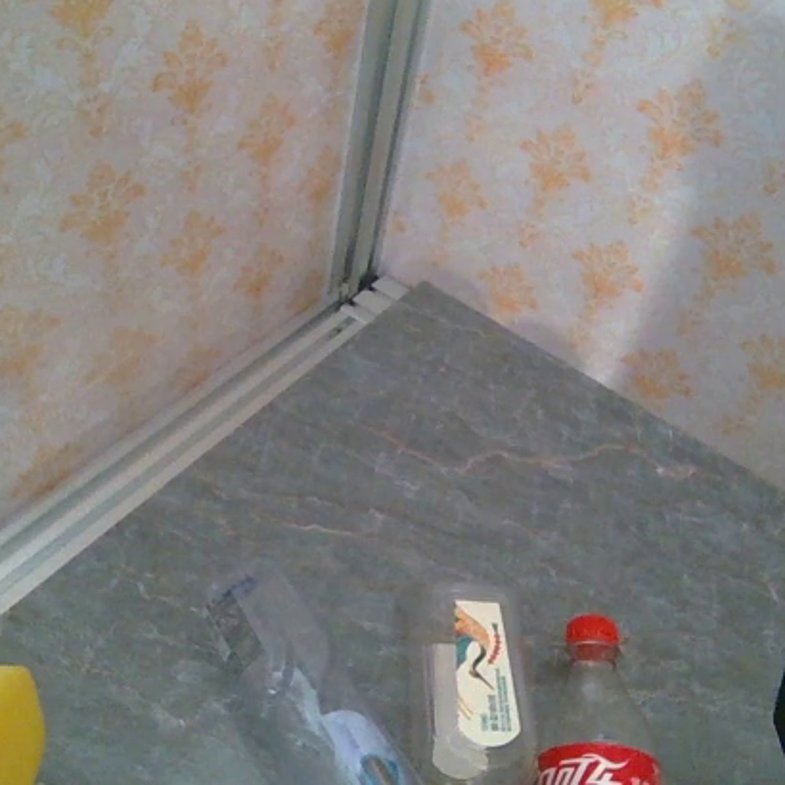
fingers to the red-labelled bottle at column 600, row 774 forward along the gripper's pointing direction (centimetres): 18.2
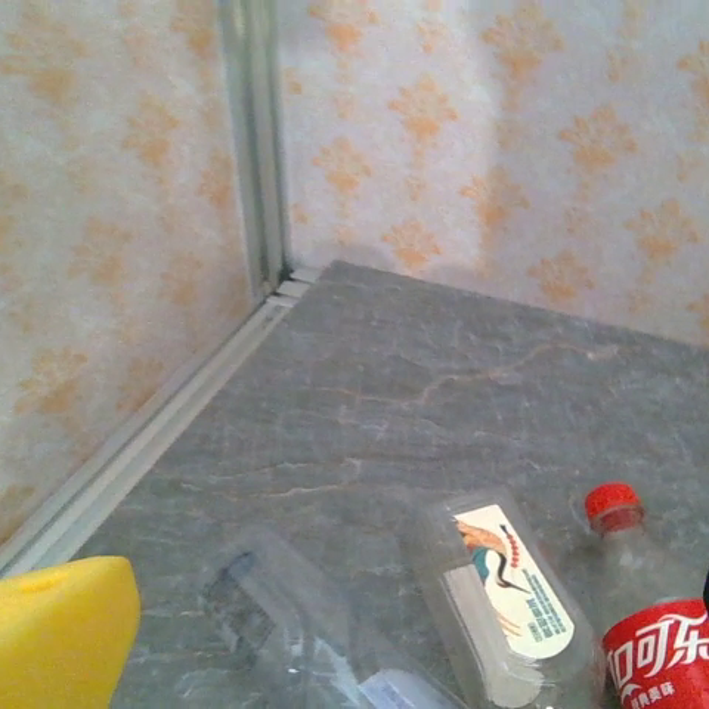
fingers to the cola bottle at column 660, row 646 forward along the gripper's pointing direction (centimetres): 10.3
